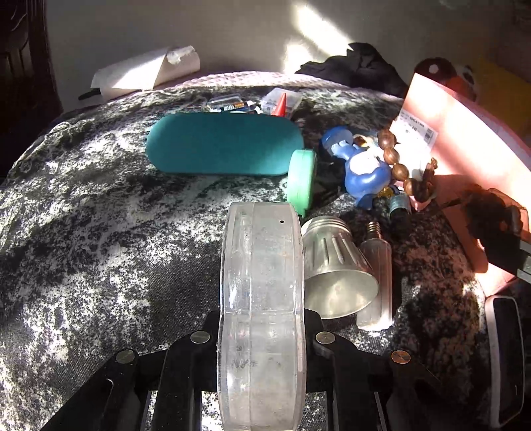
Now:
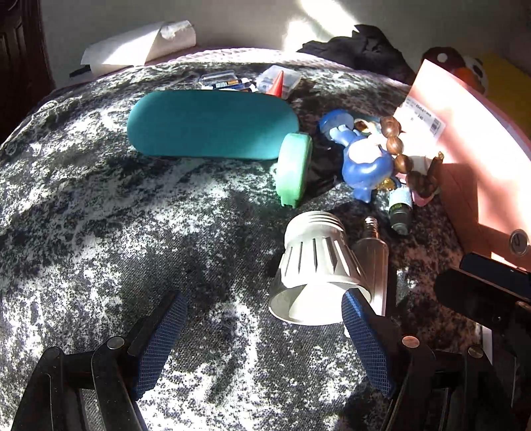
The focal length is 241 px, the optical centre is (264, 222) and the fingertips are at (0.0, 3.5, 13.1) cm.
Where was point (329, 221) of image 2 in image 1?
[336, 223]
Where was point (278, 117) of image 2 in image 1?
[285, 136]
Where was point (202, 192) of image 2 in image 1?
[219, 205]
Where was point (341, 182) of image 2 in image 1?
[344, 193]
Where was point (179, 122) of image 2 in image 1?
[194, 142]
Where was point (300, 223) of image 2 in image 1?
[310, 227]
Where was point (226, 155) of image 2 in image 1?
[240, 172]
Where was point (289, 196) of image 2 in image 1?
[299, 206]
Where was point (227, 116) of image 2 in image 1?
[238, 137]
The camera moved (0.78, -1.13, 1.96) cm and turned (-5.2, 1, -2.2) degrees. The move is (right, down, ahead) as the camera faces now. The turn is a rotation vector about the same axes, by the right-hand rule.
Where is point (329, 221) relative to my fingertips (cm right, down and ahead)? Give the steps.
In image 1: (336, 223)
Lens distortion: small
With the camera's turn undone = (336, 223) rotated by (5.2, -1, 2.2) degrees = (332, 204)
Shift in y = 204 - 221 = -17 px
Pixels from centre = 204 - 222 = -18 px
Depth = (focal length · move down - pixels from centre · move ahead) / shift = (241 · (-1.13) - (-18) · 1.96) / (-17) = (-272.33 - (-35.28)) / (-17) = -237.05 / (-17) = 13.9 cm
Right of the camera = (x - centre x) · depth / focal length = (329 - 264) · 13.9 / 241 = 3.7 cm
Down from the camera = (y - centre y) · depth / focal length = (221 - 222) · 13.9 / 241 = -0.1 cm
Offset = (right, down, depth) - fingertips = (3.7, -0.1, 13.9) - (0.0, 3.5, 13.1) = (3.7, -3.6, 0.8) cm
Between the fingers? no
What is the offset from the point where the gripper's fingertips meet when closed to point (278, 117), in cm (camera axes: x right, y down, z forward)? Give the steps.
In image 1: (285, 136)
Lens distortion: small
With the camera's turn undone = (285, 136) rotated by (5.2, -1, 2.2) degrees = (285, 111)
Shift in x = 285 - 278 = 7 px, too small to triangulate
Estimated depth ≈ 19.7 cm
Right of the camera ≈ 1.2 cm
Down from the camera ≈ -9.2 cm
Offset = (right, down, depth) - fingertips = (1.2, -9.2, 19.7) - (0.0, 3.5, 13.1) = (1.2, -12.7, 6.6) cm
Between the fingers? no
